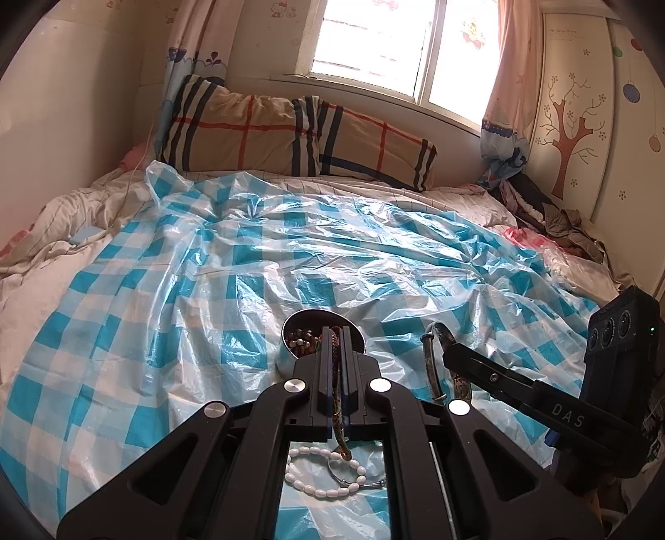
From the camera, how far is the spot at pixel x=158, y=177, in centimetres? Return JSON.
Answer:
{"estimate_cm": 59.1}
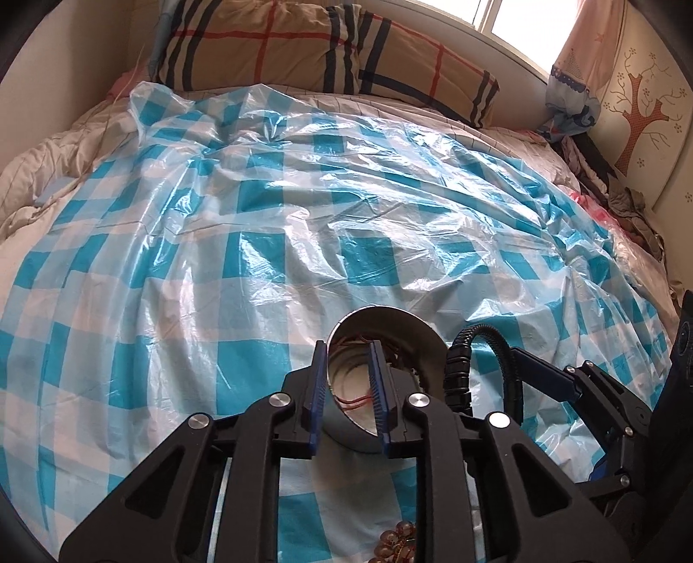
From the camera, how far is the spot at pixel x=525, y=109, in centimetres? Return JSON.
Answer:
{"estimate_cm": 83.1}
